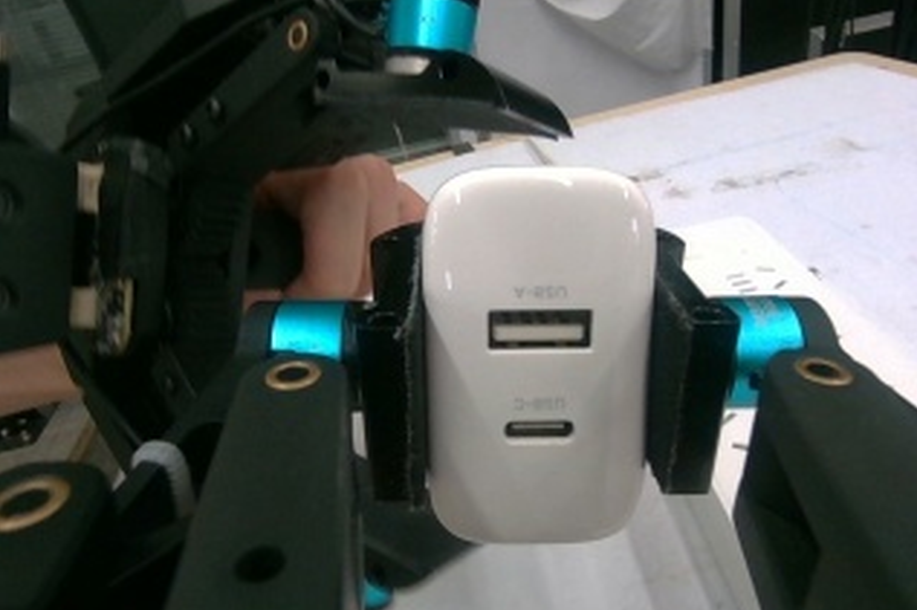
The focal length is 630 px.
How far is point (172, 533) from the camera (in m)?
0.063
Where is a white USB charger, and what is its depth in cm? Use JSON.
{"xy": [539, 354], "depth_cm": 9.4}
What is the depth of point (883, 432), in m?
0.065
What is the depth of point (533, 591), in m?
0.209
